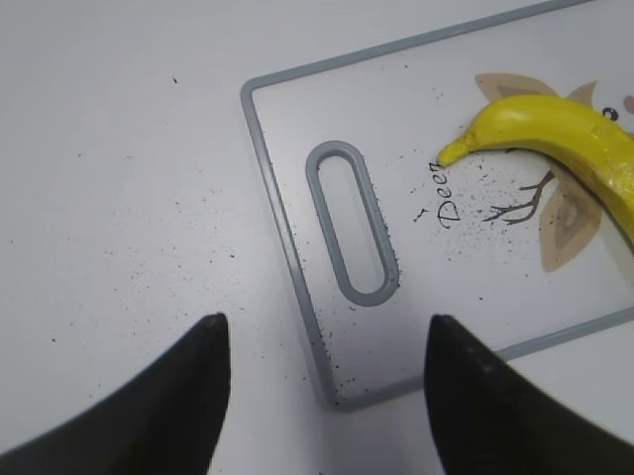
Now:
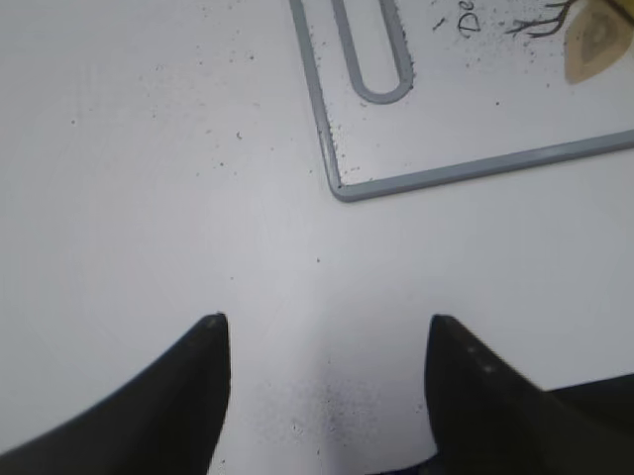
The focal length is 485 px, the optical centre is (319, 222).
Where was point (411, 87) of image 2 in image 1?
[398, 286]
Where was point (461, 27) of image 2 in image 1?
[440, 216]
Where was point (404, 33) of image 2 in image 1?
[386, 226]
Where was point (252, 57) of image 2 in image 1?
[232, 256]
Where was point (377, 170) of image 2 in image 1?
[372, 378]
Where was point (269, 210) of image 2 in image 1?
[268, 427]
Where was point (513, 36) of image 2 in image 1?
[491, 224]
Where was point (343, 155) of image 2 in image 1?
[337, 366]
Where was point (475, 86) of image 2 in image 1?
[459, 280]
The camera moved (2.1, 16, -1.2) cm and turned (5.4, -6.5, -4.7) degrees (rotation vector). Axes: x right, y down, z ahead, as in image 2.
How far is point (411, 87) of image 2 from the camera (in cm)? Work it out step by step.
Same point in image 1: (398, 286)
Lens distortion: small
Without the rotation = (398, 286) rotated by (-5.4, 6.5, 4.7) degrees = (450, 344)
Shift in y = 344 - 87 = 257 px
Pixels from centre = 344 - 222 = 122 px
Depth = (focal length * move down - pixels from centre * move ahead) / shift = (485 * 16 - 122 * (-1.2)) / 257 = (7760 - (-146.4)) / 257 = 7906.4 / 257 = 30.8 cm
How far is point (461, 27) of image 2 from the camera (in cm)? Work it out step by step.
Same point in image 1: (440, 216)
Lens distortion: small
Without the rotation = (440, 216) rotated by (-5.4, 6.5, 4.7) degrees = (499, 275)
Shift in y = 275 - 27 = 248 px
Pixels from centre = 275 - 222 = 53 px
Depth = (focal length * move down - pixels from centre * move ahead) / shift = (485 * 16 - 53 * (-1.2)) / 248 = (7760 - (-63.6)) / 248 = 7823.6 / 248 = 31.5 cm
